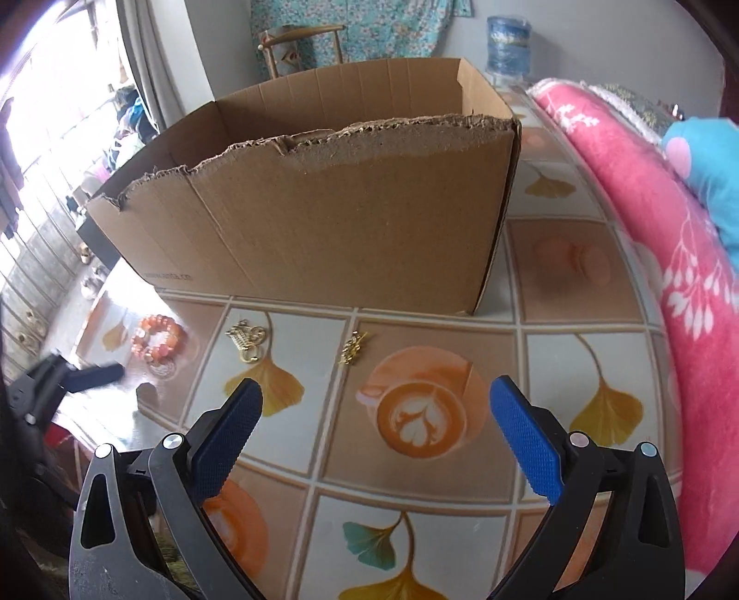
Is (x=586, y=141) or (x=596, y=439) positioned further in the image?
(x=586, y=141)

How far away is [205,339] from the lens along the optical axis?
18.5 centimetres

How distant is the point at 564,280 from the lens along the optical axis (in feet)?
0.53

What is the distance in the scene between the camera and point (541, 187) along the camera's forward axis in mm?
214

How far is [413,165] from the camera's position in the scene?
0.09m

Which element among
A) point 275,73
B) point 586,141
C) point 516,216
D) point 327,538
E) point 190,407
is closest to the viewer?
point 327,538

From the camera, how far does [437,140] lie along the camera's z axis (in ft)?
0.26

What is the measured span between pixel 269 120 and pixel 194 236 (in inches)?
9.03

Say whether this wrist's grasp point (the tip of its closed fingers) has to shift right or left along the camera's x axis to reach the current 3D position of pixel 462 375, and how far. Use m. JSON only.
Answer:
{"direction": "right", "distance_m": 0.044}

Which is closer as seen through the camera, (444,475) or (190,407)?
(444,475)

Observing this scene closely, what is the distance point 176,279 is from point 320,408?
166 mm

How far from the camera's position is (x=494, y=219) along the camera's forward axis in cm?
10.2

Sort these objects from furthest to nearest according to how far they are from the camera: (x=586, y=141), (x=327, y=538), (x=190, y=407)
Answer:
(x=586, y=141) > (x=190, y=407) > (x=327, y=538)

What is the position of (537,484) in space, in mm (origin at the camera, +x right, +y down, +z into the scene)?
(49, 56, 64)

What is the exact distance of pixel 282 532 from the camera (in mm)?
104

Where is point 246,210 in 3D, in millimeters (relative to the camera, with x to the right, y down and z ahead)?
(-62, -44, 119)

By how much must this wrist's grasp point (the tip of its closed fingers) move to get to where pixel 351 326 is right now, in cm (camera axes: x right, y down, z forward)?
(-1.7, -2.3, 4.1)

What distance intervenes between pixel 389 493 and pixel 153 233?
0.21 m

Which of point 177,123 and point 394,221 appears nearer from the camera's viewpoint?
point 394,221

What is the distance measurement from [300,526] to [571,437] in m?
0.13

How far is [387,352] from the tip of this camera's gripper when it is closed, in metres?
0.03

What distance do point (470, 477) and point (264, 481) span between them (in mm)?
108

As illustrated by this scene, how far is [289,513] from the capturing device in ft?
0.36

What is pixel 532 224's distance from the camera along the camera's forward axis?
19.4 cm

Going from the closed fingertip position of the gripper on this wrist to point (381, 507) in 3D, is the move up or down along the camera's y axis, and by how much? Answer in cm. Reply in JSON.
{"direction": "down", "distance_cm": 6.2}

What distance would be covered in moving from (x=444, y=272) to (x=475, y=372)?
5.7 cm

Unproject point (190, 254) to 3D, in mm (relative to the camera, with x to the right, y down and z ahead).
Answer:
(-125, -33, 157)
